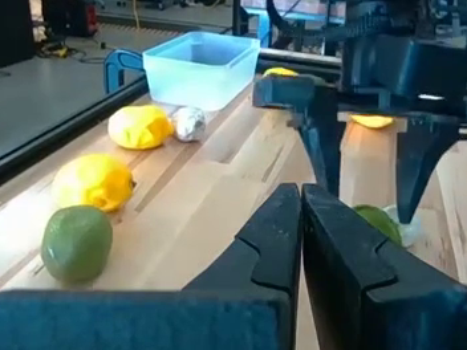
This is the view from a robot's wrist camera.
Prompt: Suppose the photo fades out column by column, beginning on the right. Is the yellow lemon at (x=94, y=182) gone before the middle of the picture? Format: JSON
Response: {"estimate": "no"}

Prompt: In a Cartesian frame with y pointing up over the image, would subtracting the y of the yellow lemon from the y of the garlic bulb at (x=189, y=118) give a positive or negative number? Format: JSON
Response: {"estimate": "positive"}

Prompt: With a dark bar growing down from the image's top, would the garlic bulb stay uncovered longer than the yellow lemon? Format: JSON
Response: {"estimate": "no"}

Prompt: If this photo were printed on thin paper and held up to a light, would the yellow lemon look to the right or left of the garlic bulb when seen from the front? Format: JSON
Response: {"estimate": "left"}

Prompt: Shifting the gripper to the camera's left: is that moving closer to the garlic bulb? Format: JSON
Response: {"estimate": "yes"}

